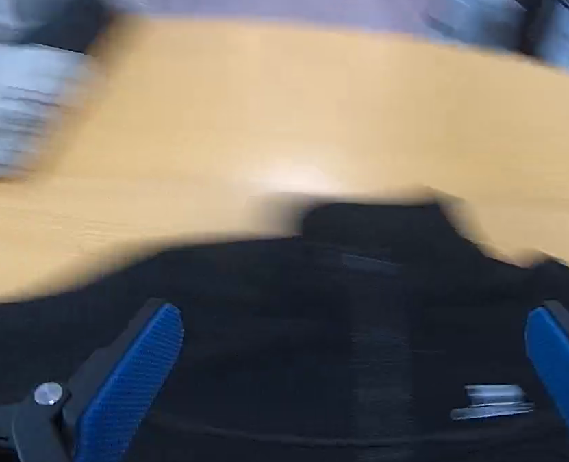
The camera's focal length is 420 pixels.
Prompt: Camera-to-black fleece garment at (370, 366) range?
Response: 32.9 cm

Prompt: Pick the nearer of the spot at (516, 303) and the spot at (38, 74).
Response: the spot at (516, 303)

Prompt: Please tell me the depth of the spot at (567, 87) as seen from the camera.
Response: 65.2 cm

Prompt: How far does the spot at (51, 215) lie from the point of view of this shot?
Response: 46.2 cm

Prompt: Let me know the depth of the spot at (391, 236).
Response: 41.0 cm

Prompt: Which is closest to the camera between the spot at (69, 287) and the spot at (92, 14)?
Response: the spot at (69, 287)

